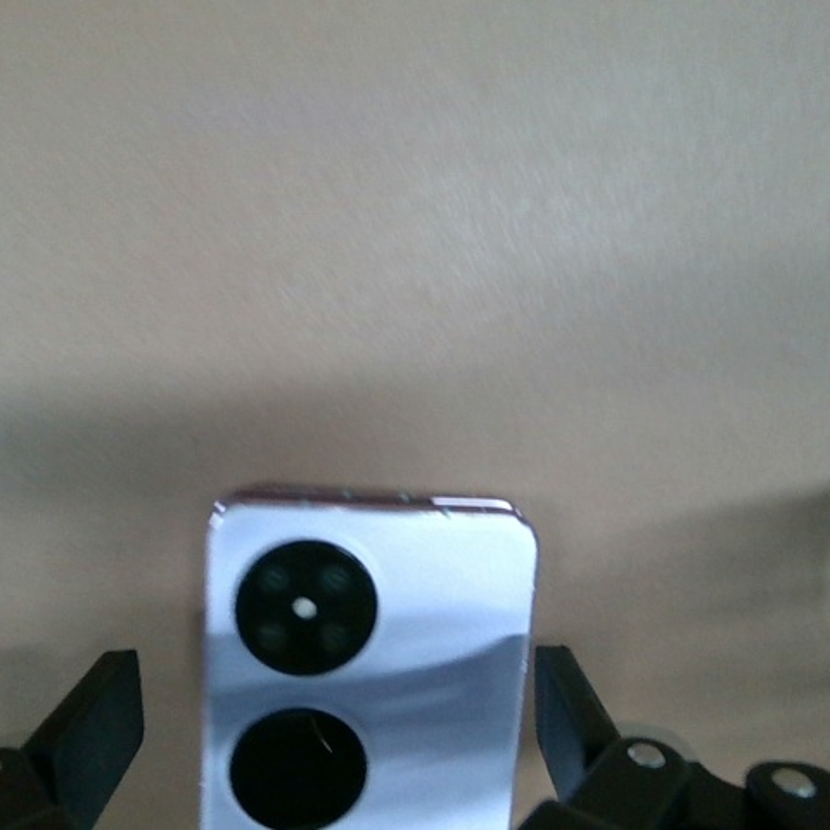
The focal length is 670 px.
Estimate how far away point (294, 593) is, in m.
0.144
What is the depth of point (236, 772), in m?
0.147
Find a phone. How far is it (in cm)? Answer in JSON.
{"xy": [369, 614], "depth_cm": 14.5}
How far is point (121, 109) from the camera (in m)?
0.146
